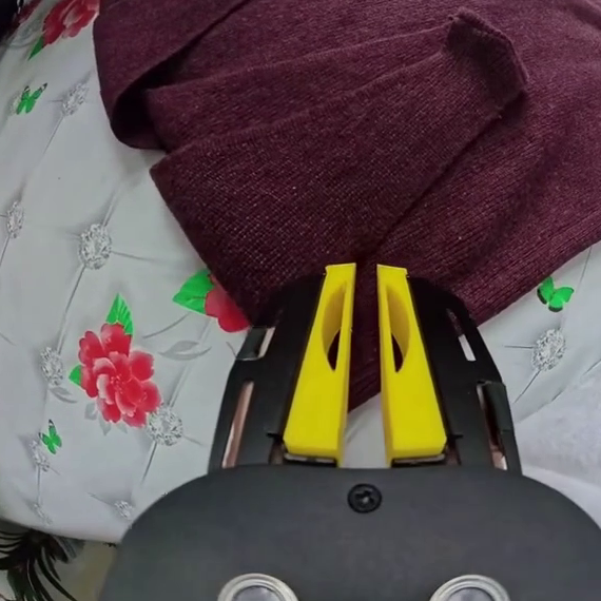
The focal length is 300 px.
> Give the depth of pixel [472, 42] relative to the camera. Tell me briefly.
About 11.6 centimetres.
> Is pixel [487, 124] more than 33 centimetres from where the picture was taken? Write 1 for yes and 0 for no.
0
> What's the depth to pixel [446, 118]? Tell me briefly.
13.8 centimetres or so.
> What's the z-distance of pixel [330, 108] from the camera? Tell me briefly.
Looks like 14.4 centimetres.
> Measure the straight-line distance from pixel [446, 118] to pixel [353, 96]. Tell me briefly.
Close to 5.7 centimetres.
> I need to know: is pixel [587, 391] over 9 centimetres from the camera? Write 1 for yes and 0 for no.
1
> Give the depth of pixel [409, 248] relative to the camera. Tell me briefly.
Depth: 15.7 centimetres.
> Compute the depth of pixel [353, 96] in camera coordinates. Answer in a sentence.
I'd say 14.2 centimetres.
